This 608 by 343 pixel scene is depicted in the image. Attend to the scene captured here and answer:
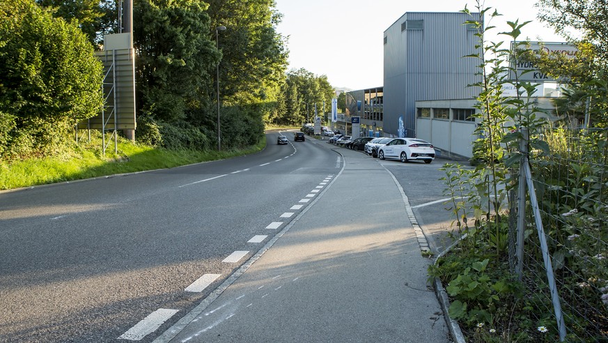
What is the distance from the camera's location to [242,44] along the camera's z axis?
38281 mm

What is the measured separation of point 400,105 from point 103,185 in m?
44.9

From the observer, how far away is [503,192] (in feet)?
18.7

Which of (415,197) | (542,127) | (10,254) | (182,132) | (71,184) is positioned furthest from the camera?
(182,132)

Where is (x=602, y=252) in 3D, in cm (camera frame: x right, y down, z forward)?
(212, 58, 358)

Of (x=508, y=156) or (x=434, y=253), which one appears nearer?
(x=508, y=156)

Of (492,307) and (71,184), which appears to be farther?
(71,184)

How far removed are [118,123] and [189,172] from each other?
476cm

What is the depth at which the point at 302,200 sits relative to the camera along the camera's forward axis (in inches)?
500

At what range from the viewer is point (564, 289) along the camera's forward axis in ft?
14.2

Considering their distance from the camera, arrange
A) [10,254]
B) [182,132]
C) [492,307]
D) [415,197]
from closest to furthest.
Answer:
1. [492,307]
2. [10,254]
3. [415,197]
4. [182,132]

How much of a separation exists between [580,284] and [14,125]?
1682 centimetres

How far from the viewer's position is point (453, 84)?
55.6m

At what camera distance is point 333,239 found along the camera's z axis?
7.96 metres

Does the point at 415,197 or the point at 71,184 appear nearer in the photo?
the point at 415,197

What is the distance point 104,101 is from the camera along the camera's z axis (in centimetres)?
2005

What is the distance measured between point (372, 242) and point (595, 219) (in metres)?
4.34

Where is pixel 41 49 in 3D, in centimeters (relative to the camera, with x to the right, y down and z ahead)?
(-889, -412, 1706)

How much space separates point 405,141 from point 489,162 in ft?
87.1

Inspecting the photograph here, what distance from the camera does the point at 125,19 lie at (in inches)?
958

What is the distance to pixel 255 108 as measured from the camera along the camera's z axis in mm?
54062

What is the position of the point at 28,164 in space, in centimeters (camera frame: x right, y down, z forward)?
(-895, -22, 1639)

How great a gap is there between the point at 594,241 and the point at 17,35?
18239mm
